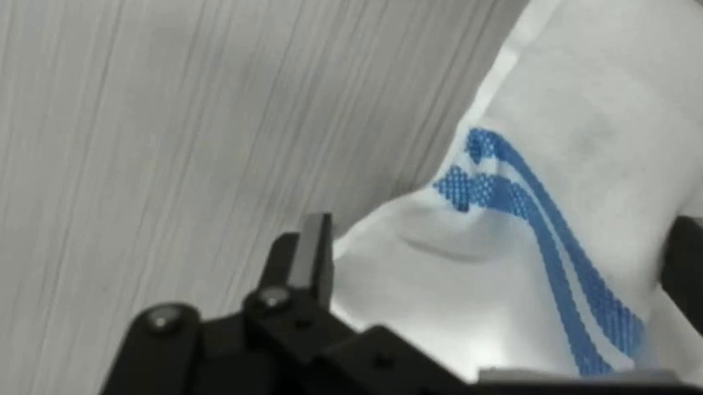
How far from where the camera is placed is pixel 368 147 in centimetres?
20.1

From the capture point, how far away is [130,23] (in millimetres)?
195

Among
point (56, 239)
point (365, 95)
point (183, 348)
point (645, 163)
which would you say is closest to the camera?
point (183, 348)

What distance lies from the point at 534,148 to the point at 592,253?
34 millimetres

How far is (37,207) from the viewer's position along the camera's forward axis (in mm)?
227

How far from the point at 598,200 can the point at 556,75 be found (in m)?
0.038

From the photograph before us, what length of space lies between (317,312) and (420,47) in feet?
0.339

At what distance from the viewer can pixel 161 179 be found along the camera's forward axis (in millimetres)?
216

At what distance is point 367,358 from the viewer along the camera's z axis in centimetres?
9.3

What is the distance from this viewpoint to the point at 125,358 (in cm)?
10.0

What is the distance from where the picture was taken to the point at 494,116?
181 millimetres

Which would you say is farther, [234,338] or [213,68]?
[213,68]

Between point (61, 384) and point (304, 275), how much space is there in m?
0.183

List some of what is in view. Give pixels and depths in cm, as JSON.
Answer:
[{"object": "towel", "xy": [597, 151], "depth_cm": 16.9}, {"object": "counter", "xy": [124, 143], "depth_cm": 21.2}]

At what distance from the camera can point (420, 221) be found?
0.198 meters

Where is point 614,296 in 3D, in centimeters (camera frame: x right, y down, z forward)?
(7.4, 2.8, 16.9)

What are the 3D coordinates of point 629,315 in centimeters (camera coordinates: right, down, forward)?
(7.8, 3.3, 16.8)

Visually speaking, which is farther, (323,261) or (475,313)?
(475,313)
